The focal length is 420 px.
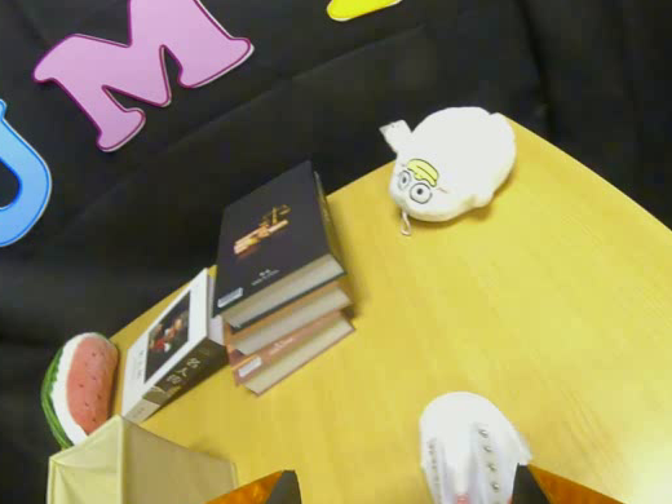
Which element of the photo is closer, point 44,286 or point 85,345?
point 85,345

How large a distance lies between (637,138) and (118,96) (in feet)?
3.409

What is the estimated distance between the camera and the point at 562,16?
664 millimetres

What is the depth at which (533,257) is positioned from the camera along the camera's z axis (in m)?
0.436

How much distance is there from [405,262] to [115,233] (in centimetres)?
64.3

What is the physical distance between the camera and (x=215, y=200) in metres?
0.859

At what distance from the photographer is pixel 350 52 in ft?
2.445

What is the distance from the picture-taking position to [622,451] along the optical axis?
0.246 meters

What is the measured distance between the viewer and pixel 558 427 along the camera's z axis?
293 millimetres

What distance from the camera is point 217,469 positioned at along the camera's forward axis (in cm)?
40.9

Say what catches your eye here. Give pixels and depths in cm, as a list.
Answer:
- single book (172, 346): 57.8 cm
- beige storage box (126, 483): 28.7 cm
- wooden table (604, 349): 31.8 cm
- white plush toy (454, 164): 50.4 cm
- watermelon-slice toy (83, 384): 64.7 cm

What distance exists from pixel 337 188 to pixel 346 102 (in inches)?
8.34

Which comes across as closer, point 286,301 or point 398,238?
point 286,301

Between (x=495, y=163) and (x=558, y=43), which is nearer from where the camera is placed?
(x=495, y=163)

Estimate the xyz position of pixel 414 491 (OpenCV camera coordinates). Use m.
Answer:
(0.064, 0.247, 0.321)

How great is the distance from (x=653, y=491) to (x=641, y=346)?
152 mm

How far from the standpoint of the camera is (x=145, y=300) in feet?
3.082

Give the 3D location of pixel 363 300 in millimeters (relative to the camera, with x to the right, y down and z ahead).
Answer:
(34, 69, 529)
